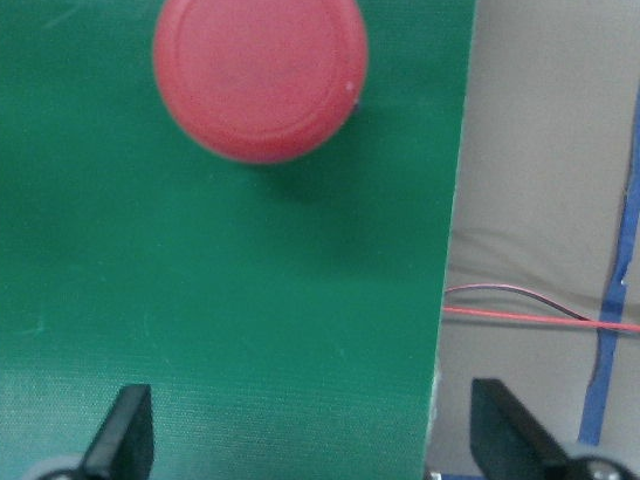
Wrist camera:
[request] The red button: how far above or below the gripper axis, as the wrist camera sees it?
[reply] up by 9.8cm
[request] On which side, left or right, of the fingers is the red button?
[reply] left
